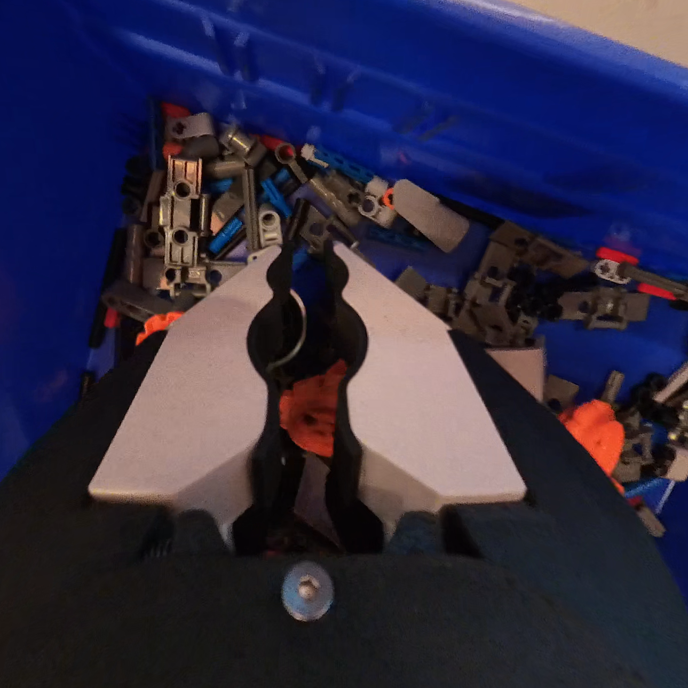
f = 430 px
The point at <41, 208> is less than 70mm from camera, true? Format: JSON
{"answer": false}

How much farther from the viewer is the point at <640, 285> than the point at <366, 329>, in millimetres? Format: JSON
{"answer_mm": 85}

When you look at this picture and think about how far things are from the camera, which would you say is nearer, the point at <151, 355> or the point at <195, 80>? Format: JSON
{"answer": "point at <151, 355>"}

